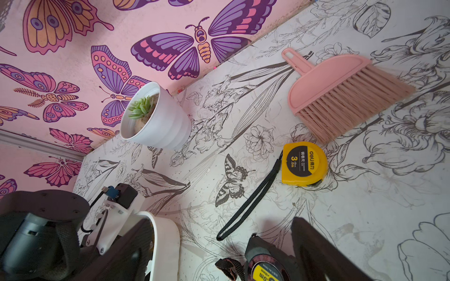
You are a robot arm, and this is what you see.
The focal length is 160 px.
Looking at the image, is the pink hand brush located at column 340, row 92 situated on the gripper's left or right?
Right, I think.
In the photo, does the black tape measure located at column 265, row 265 appear to the left of the hand? Reply YES or NO.
NO
fingertips—the yellow tape measure located at column 304, row 164 distance? Use m.
0.155 m from the fingertips.
Looking at the wrist feed, should the fingers be moved up or down to point at the black tape measure located at column 265, row 265?
Go down.
Forward distance along the gripper's axis, fingertips to the black tape measure located at column 265, row 265? Use m.
0.038 m or so.
